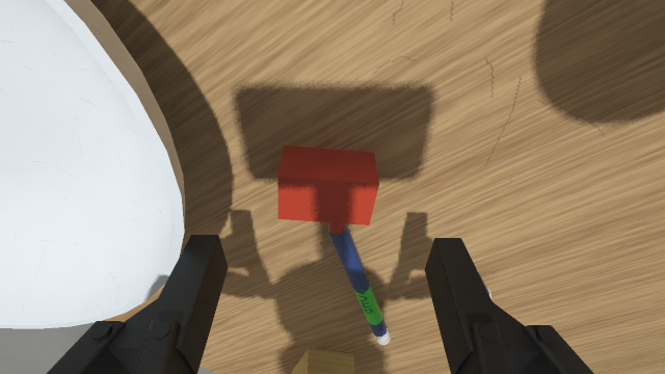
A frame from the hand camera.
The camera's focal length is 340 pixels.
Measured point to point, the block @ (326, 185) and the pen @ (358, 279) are 77 millimeters apart.
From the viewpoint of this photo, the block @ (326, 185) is 124 millimeters away.
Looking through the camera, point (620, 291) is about 205 millimeters away.
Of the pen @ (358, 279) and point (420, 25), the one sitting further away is the pen @ (358, 279).
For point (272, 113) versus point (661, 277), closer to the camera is point (272, 113).
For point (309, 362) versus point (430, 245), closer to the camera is point (430, 245).
